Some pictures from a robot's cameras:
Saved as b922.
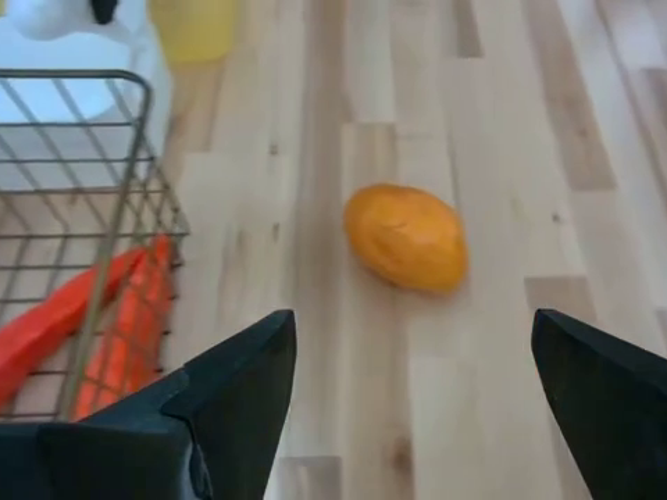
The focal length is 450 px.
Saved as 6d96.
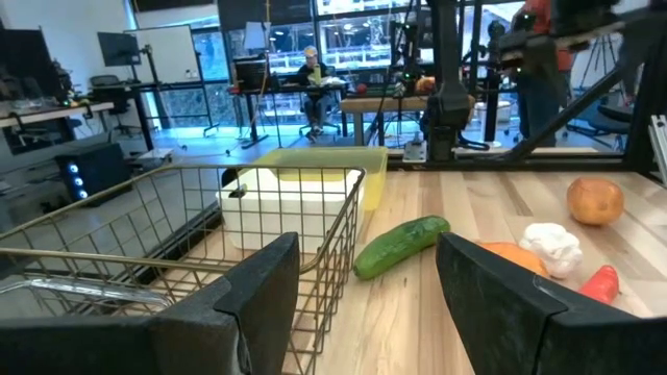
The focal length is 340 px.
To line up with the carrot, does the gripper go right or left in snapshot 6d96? right
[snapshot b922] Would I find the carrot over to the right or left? left
